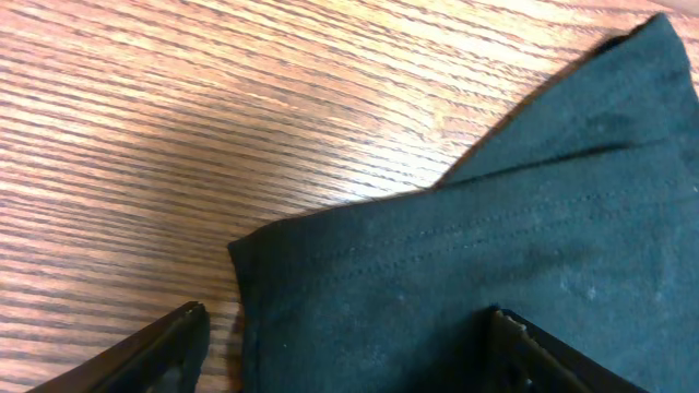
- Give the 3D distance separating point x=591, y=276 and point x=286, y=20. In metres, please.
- ~0.128 m
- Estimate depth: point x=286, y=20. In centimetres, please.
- ~11.7 cm
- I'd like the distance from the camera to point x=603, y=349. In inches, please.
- ~4.2 in
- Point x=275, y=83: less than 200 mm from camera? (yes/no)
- yes
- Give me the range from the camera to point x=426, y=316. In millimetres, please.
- ~101 mm
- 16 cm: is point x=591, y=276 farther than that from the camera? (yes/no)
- no
